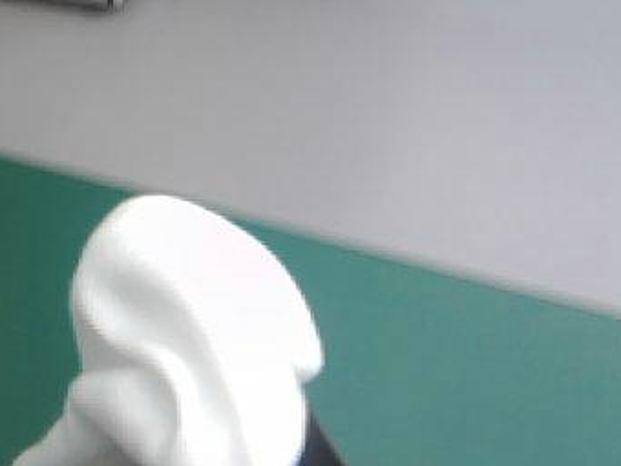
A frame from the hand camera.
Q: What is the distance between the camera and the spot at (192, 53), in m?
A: The camera is 2.08 metres from the spot at (192, 53).
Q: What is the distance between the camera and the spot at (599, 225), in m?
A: The camera is 1.71 metres from the spot at (599, 225).
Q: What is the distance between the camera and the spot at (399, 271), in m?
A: The camera is 0.75 metres from the spot at (399, 271).
